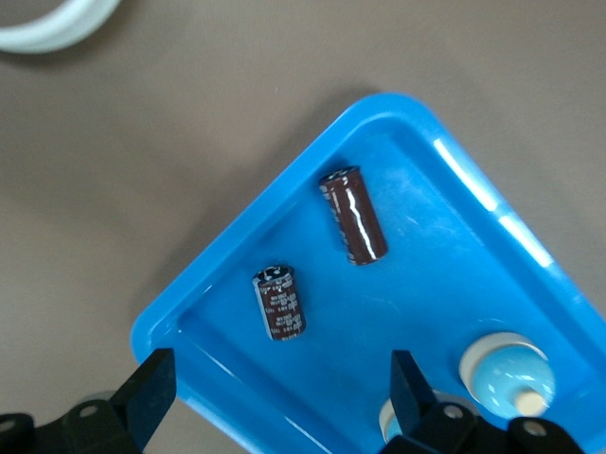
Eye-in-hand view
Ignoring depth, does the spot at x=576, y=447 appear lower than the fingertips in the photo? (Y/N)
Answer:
Y.
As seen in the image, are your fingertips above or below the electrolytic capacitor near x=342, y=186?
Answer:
Below.
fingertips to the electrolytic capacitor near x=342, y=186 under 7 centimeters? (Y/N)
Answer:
N.
